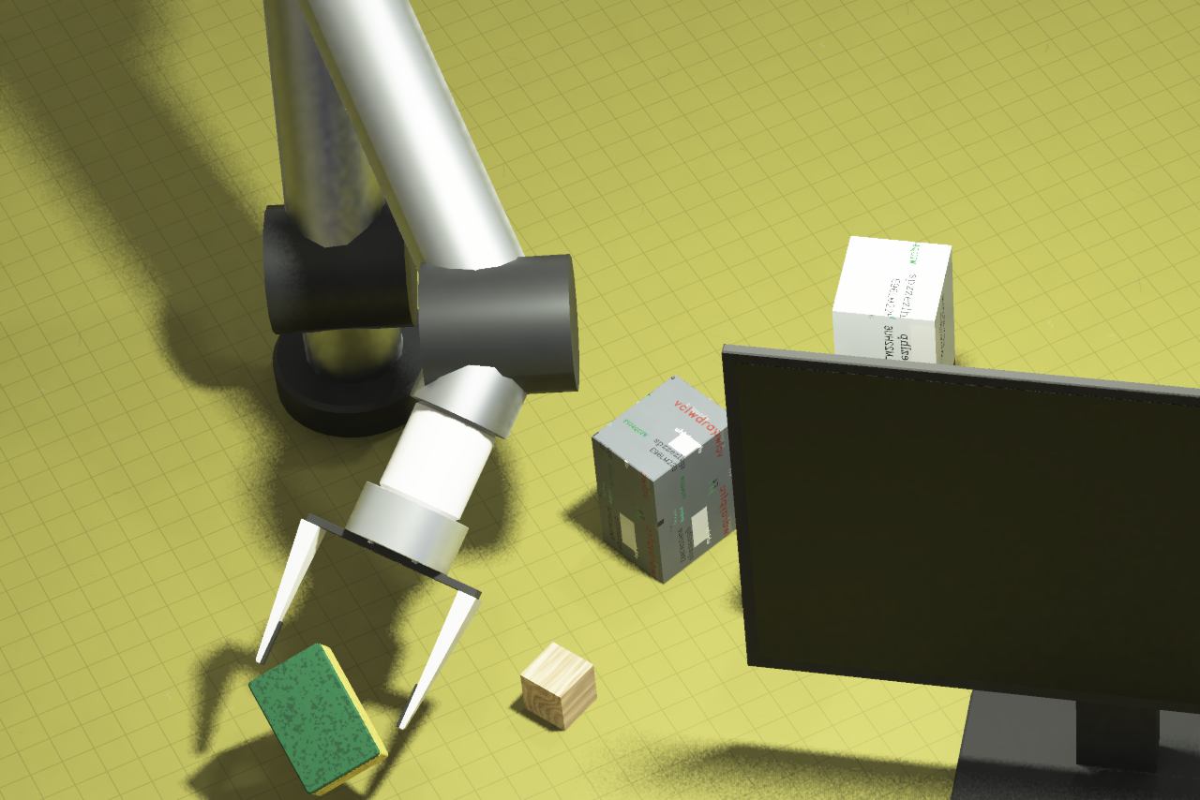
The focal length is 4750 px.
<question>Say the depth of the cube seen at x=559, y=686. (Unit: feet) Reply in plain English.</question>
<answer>Somewhere near 11.0 feet.</answer>
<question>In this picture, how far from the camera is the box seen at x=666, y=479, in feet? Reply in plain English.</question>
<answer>I'd say 11.2 feet.</answer>
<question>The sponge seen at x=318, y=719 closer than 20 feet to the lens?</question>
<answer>Yes.</answer>
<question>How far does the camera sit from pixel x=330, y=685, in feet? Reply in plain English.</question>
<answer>About 10.8 feet from the camera.</answer>
